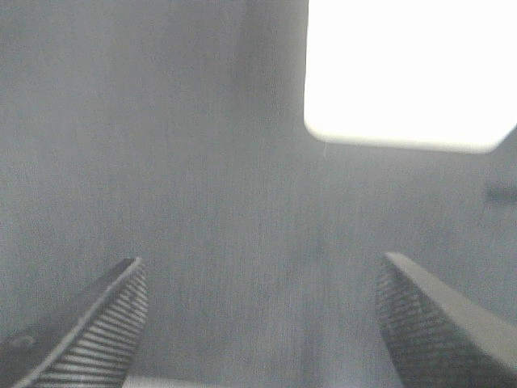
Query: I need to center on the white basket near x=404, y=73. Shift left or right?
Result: right
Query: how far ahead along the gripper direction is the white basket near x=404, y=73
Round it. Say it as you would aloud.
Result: twenty-five centimetres
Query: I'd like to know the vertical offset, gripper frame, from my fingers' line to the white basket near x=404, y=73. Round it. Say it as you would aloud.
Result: up three centimetres
